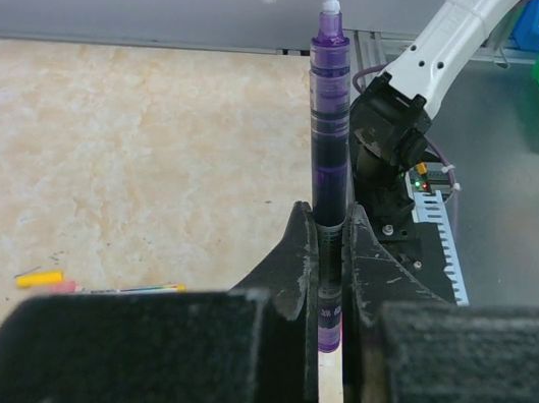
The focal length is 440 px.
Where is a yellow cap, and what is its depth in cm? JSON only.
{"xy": [39, 278], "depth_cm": 43.8}
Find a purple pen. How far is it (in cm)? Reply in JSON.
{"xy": [330, 44], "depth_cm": 9.8}
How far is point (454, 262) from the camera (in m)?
0.518
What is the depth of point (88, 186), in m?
0.520
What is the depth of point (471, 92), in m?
0.716
